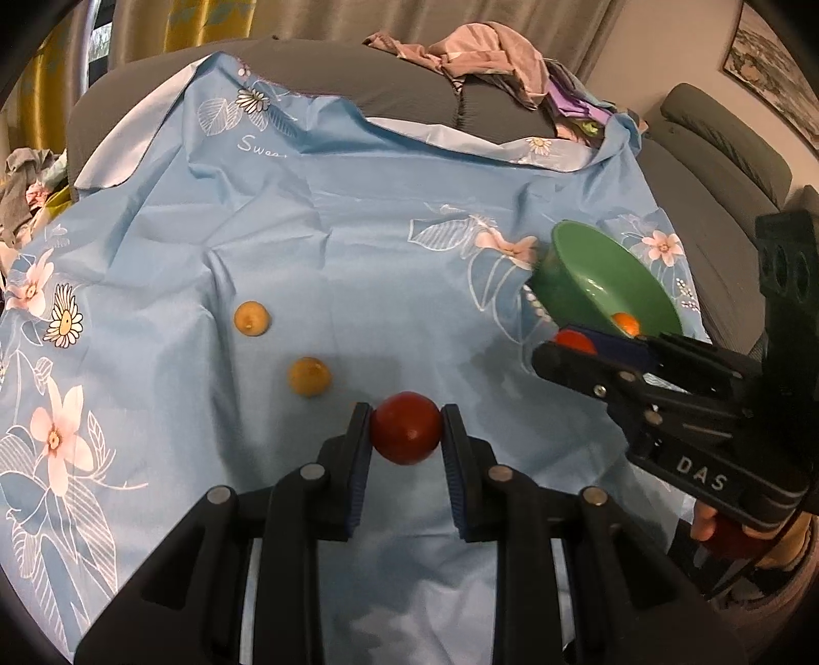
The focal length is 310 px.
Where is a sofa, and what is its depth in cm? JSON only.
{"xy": [400, 103], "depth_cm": 45.2}
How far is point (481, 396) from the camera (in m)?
0.238
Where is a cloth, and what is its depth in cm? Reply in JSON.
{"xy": [318, 215], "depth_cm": 29.0}
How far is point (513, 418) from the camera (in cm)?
23.1
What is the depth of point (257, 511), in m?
0.063
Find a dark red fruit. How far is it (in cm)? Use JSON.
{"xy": [406, 428], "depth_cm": 10.4}
